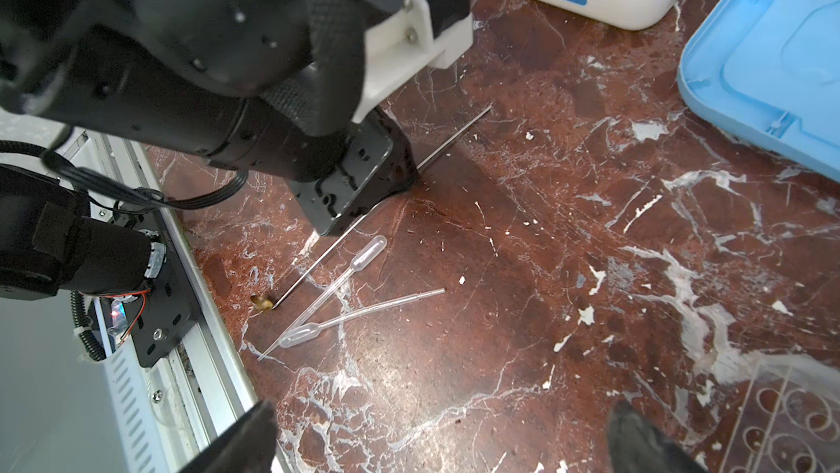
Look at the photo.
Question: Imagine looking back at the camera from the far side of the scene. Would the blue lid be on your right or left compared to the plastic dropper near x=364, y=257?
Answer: Left.

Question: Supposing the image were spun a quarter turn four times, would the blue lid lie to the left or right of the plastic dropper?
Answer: Right.

